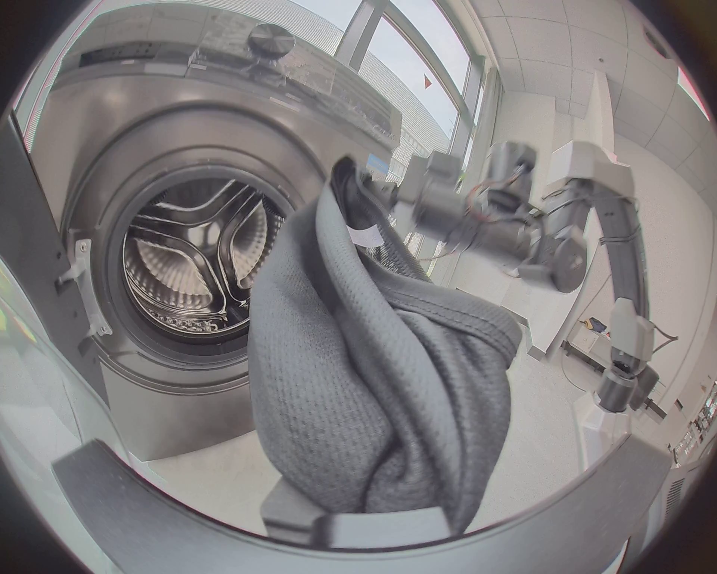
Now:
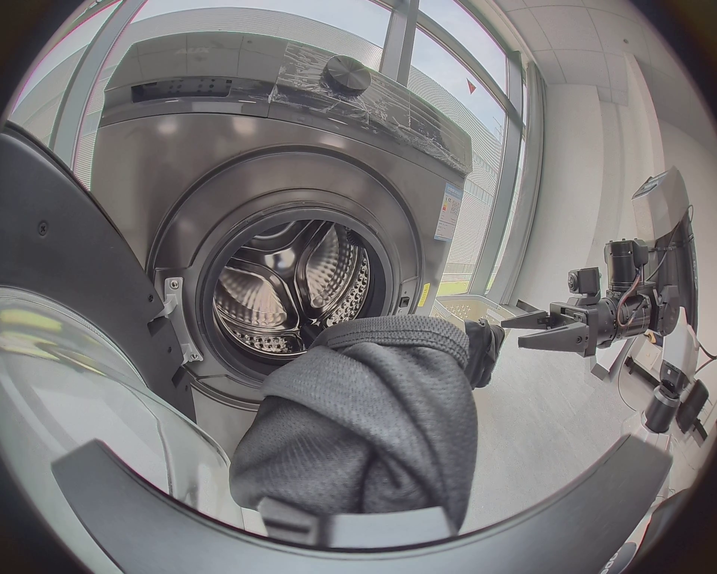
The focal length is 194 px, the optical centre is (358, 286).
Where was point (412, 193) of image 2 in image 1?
[330, 158]
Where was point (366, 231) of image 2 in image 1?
[277, 195]
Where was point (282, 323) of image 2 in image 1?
[208, 306]
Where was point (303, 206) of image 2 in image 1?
[210, 164]
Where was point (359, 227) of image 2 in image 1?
[269, 190]
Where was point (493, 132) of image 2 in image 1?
[444, 128]
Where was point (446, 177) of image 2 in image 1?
[369, 148]
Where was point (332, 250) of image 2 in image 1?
[262, 229]
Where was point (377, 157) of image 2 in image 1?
[293, 119]
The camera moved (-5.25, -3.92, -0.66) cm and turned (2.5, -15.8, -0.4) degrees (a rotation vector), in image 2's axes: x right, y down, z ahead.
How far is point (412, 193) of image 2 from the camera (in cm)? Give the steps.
Match in image 1: (330, 158)
Lens distortion: too large to triangulate
Depth: about 28.8 cm
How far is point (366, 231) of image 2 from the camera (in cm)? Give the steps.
Match in image 1: (277, 195)
Lens distortion: too large to triangulate
Depth: about 28.2 cm
